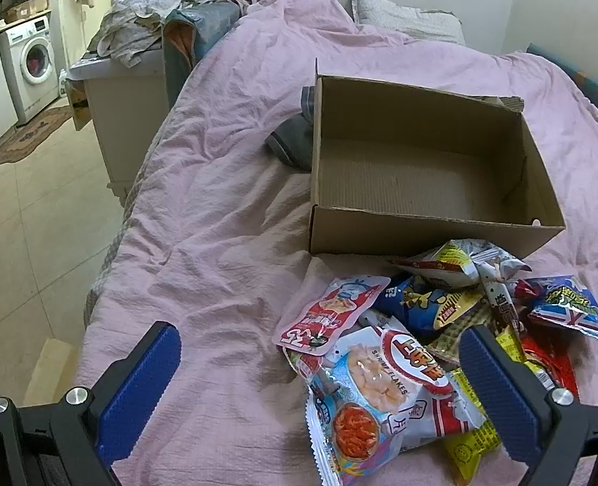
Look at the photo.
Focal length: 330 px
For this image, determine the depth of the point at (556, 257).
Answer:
0.349 meters, roughly.
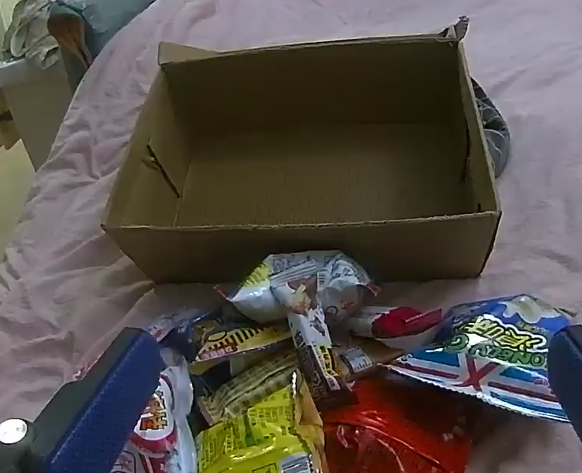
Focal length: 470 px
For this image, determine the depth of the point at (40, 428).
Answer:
0.074 meters, roughly.
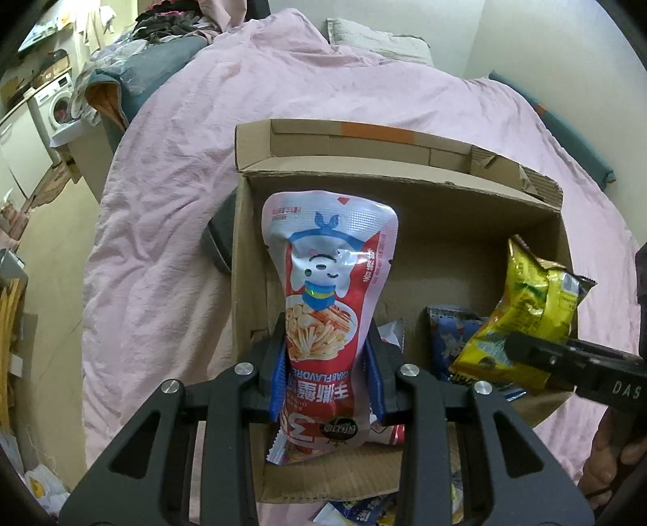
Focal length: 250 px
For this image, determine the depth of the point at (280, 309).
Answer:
0.204 meters, roughly.
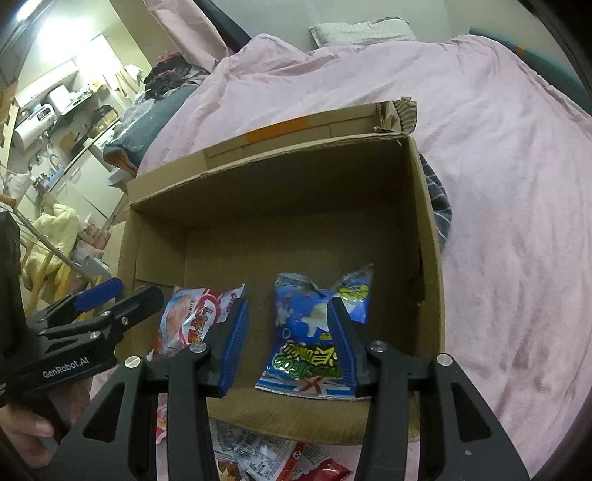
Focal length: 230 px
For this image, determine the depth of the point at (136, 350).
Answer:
0.195 meters, roughly.
